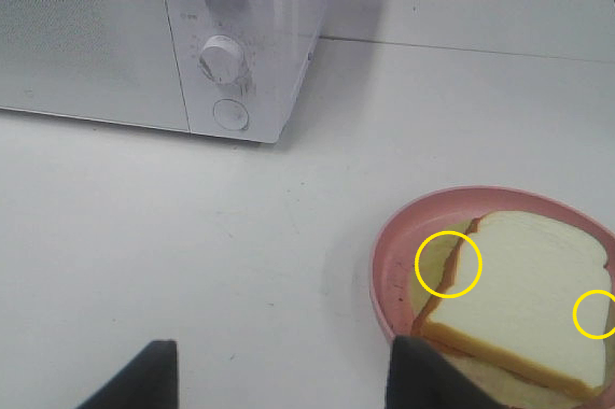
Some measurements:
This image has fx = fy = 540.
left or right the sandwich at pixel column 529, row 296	Right
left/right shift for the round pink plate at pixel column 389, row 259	3.7 in to the right
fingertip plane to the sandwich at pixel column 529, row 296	8.9 in
